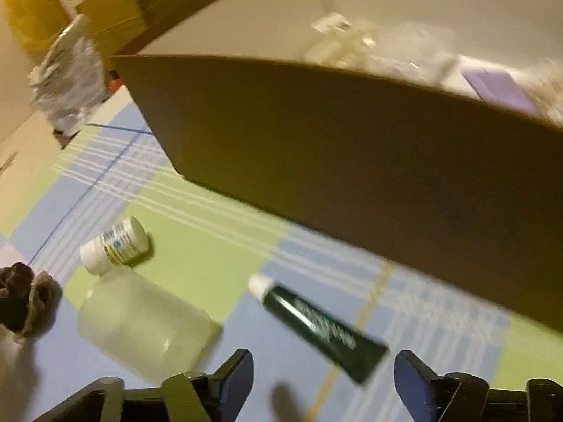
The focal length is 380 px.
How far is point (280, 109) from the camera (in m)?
0.155
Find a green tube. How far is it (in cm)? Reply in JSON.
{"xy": [324, 325], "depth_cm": 19.1}
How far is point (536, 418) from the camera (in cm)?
6.6
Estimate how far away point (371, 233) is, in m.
0.202
